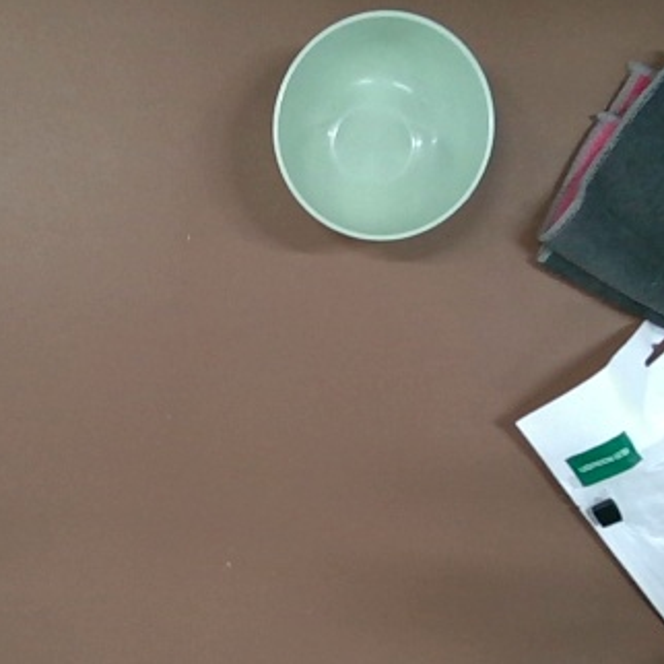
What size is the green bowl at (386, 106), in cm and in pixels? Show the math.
Actual size ≈ 12.2 cm
Opposite edges: (384, 11), (384, 240)
Apparent size = 240 − 11 = 229 px
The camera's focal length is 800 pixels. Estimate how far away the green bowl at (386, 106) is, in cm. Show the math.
Depth = focal length × actual size / apparent size = 800 × 12.2 / 229 = 42.6 cm
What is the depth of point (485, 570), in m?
0.536
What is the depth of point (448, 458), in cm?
52.3
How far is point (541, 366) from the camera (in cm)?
51.2
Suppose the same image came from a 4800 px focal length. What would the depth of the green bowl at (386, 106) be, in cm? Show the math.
Depth = focal length × actual size / apparent size = 4800 × 12.2 / 229 = 255.7 cm
